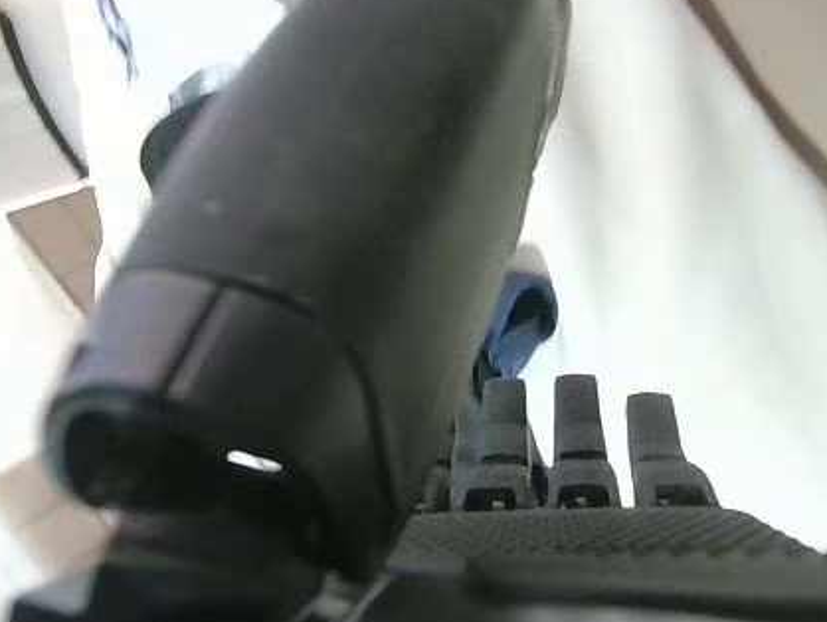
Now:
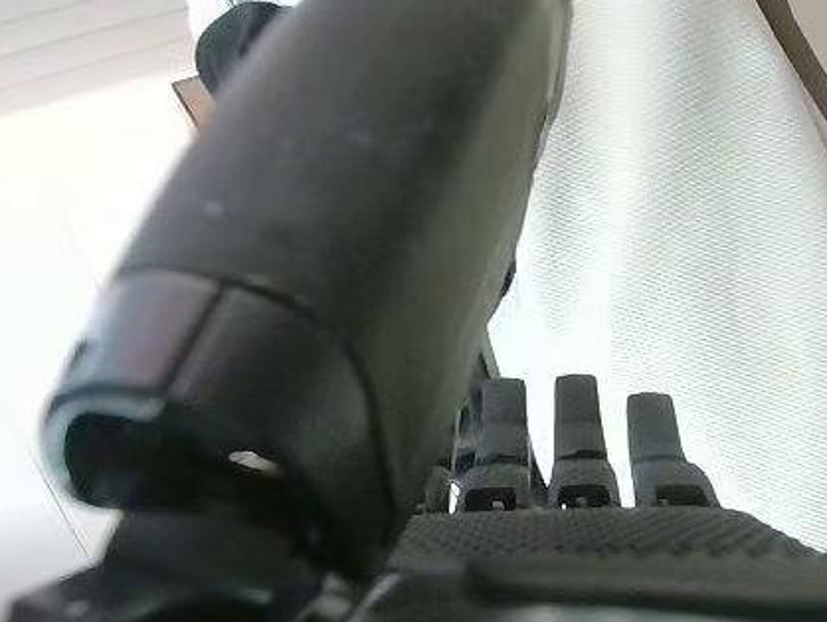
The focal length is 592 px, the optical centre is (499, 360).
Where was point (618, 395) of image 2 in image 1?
hidden
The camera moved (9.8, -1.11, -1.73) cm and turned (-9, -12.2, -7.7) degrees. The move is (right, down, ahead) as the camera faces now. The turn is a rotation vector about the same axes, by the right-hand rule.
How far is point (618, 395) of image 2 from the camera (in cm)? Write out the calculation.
Same point in image 1: hidden, so can't triangulate
Depth: about 38.9 cm
